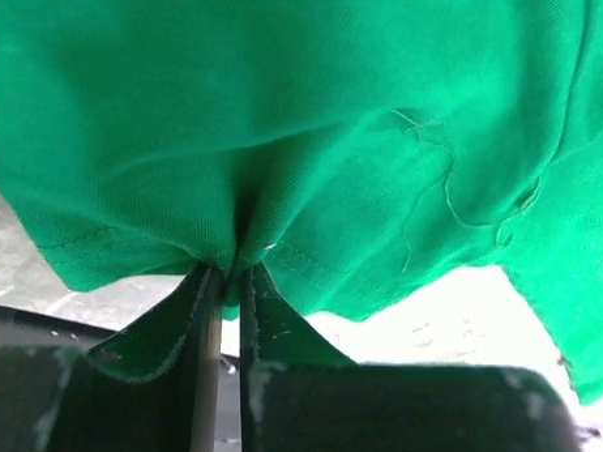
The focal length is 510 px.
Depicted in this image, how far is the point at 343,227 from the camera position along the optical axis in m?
0.155

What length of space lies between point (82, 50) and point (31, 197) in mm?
39

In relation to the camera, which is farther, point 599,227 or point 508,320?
point 508,320

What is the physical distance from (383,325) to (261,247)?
0.102 meters

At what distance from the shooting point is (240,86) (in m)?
0.103

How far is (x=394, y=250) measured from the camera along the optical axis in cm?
17.2

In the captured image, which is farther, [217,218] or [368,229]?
[368,229]

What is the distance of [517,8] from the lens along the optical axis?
0.357 feet

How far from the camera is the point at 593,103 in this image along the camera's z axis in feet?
0.454

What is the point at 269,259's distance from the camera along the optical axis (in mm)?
156

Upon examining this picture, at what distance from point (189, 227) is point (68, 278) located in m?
0.039

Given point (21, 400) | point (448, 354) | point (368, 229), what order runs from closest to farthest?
point (21, 400), point (368, 229), point (448, 354)

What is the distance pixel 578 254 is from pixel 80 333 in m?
0.192

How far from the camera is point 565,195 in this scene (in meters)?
0.175

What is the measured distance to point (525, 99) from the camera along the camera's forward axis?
13.2 cm

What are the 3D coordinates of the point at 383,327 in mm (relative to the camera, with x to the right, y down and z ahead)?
(34, 43, 224)

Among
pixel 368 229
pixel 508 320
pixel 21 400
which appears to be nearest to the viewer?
pixel 21 400

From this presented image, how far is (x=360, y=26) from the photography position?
9.9cm

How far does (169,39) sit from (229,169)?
0.120ft

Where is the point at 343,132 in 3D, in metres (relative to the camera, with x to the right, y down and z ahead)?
(0.010, -0.022, 0.120)

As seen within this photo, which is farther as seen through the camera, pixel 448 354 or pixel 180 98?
pixel 448 354

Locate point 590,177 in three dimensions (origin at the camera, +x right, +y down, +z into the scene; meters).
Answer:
(0.092, -0.016, 0.171)
